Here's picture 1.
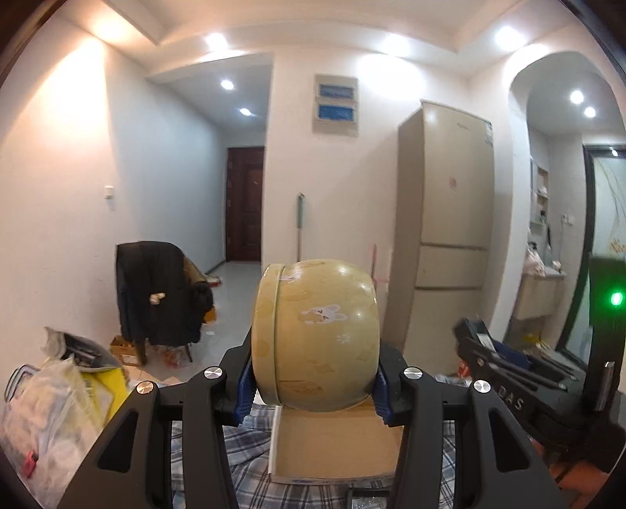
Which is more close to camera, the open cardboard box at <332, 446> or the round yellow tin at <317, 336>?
The closer one is the round yellow tin.

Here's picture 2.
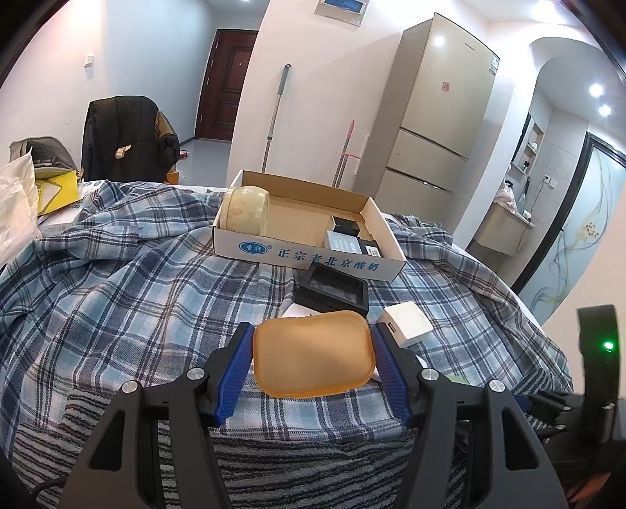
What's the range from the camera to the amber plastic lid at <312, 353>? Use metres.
Looks like 0.10m.

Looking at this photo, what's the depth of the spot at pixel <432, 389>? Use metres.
Maybe 0.06m.

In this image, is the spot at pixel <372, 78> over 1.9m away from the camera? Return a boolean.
false

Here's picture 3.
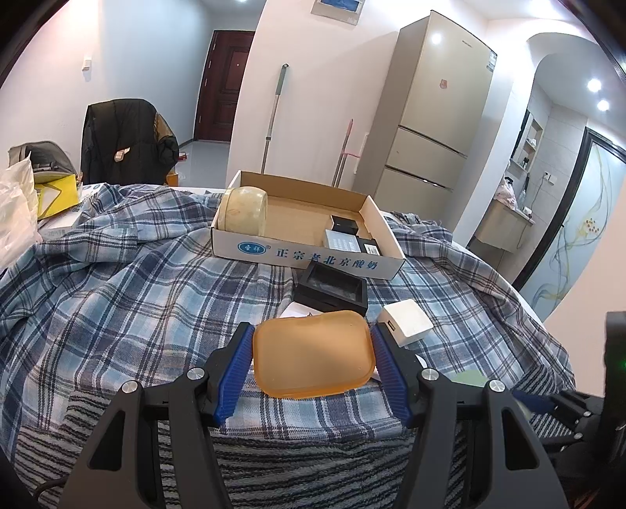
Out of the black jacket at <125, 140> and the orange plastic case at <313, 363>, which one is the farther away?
The black jacket lies farther out.

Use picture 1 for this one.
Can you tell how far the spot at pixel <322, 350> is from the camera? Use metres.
Somewhere near 0.07m.

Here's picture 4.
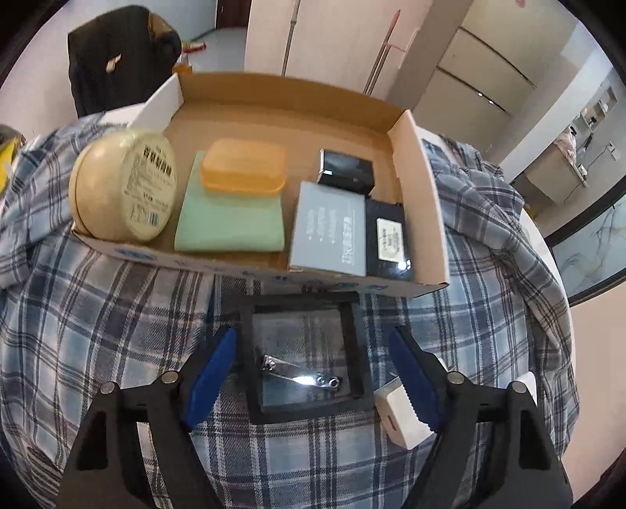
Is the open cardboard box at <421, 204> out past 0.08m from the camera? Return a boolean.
true

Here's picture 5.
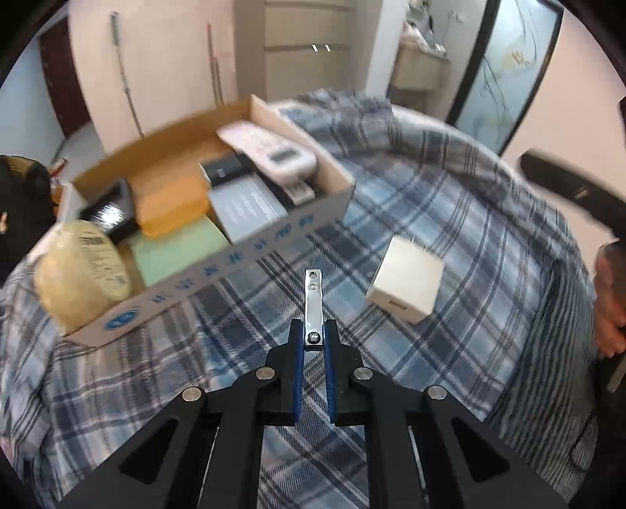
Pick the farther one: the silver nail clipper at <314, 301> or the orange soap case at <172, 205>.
The more distant is the orange soap case.

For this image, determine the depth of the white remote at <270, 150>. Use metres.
0.19m.

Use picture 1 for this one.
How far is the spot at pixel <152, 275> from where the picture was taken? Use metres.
Close to 1.18m.

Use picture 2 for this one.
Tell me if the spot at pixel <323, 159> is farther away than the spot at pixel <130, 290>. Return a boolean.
true

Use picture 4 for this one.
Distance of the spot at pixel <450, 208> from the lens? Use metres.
0.20m from the camera.

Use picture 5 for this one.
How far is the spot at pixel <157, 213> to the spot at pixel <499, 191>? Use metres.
Estimated: 0.36m.

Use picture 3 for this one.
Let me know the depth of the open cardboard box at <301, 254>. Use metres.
0.27m from the camera.

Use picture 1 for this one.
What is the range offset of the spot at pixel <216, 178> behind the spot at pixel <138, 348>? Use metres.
Around 2.34m, I think.

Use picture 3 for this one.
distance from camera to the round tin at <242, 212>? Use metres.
I'd say 0.24m.

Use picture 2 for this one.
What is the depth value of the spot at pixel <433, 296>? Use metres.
Depth: 0.32m.

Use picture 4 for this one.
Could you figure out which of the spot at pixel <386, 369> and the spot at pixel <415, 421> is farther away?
That's the spot at pixel <386, 369>.

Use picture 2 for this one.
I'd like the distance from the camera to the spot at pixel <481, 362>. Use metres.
I'd say 0.23m.

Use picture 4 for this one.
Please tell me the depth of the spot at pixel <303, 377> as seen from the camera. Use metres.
About 0.13m from the camera.

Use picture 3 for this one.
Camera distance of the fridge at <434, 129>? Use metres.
About 1.06m.

